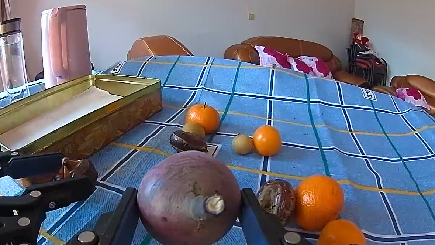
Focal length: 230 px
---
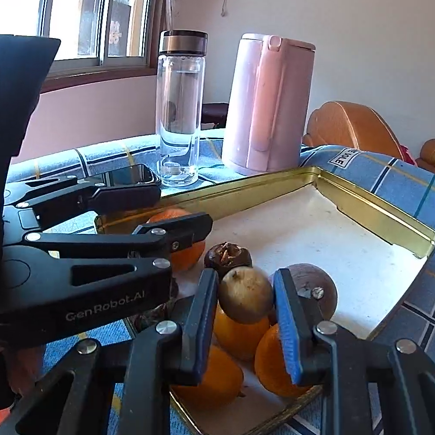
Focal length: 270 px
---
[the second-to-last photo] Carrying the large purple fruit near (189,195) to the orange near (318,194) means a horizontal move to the right in the frame.
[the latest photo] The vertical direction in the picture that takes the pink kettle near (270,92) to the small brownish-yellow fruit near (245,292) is down.
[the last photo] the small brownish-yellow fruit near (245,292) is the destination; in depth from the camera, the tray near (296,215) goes closer
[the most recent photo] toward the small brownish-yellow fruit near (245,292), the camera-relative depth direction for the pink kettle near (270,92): closer
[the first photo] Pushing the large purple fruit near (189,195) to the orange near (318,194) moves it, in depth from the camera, farther
